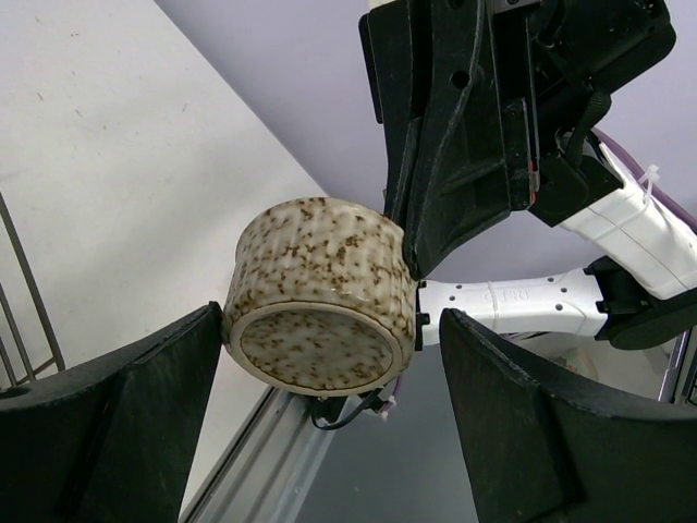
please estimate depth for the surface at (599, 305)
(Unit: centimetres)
about 44.3 centimetres
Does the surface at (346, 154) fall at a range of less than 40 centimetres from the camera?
no
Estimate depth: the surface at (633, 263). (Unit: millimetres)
about 374 millimetres
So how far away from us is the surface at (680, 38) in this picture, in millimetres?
about 507 millimetres
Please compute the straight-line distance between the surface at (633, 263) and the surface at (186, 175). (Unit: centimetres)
about 50.5 centimetres
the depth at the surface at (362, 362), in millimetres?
about 144 millimetres
